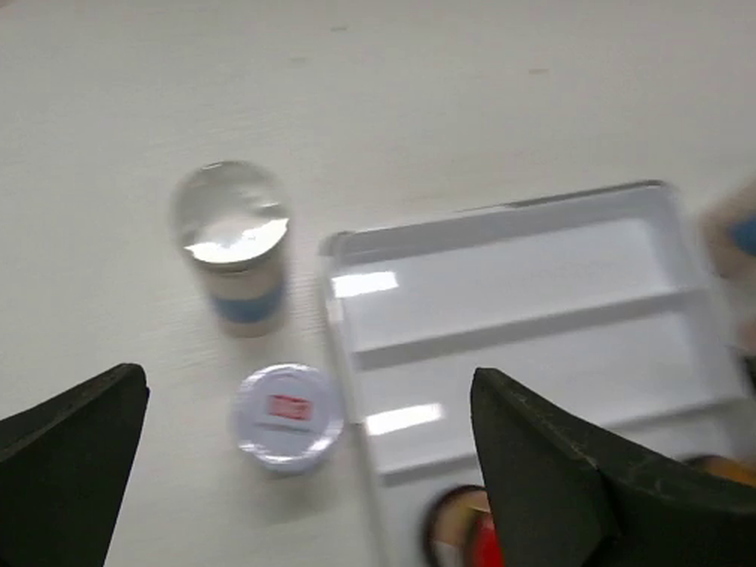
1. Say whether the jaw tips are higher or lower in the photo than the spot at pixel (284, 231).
lower
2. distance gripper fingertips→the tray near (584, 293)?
approx. 36.1 centimeters
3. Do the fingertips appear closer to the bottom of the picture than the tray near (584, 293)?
yes
